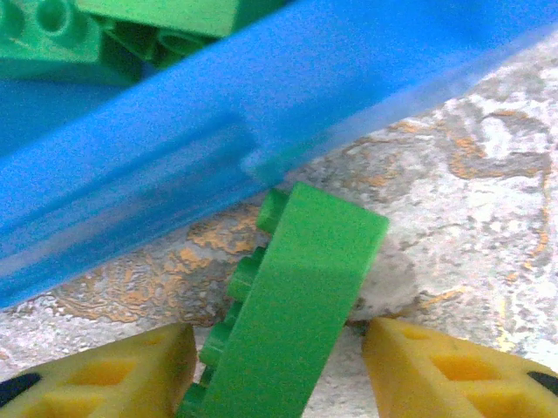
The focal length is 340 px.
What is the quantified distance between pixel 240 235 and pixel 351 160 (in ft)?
0.123

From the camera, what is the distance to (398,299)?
0.305 feet

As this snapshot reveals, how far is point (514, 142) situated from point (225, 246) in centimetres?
8.3

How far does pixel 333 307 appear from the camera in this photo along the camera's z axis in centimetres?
6.8

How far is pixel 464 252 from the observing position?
0.090 metres

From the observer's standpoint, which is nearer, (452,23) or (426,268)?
(452,23)

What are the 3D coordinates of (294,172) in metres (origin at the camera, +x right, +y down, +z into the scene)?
(0.004, -0.010, 0.095)

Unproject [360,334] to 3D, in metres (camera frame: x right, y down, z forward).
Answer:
(0.022, 0.035, 0.095)

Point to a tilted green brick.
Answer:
(305, 296)

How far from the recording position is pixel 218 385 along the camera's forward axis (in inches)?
2.75

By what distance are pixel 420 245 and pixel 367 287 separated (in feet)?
0.061

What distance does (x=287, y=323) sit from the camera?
6.9cm

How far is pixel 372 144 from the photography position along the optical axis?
92 mm

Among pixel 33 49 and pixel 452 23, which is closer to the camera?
pixel 452 23

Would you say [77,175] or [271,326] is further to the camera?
[271,326]

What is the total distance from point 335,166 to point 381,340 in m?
0.046

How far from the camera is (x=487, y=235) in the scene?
9.0 centimetres

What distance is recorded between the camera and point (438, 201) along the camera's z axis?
91 millimetres
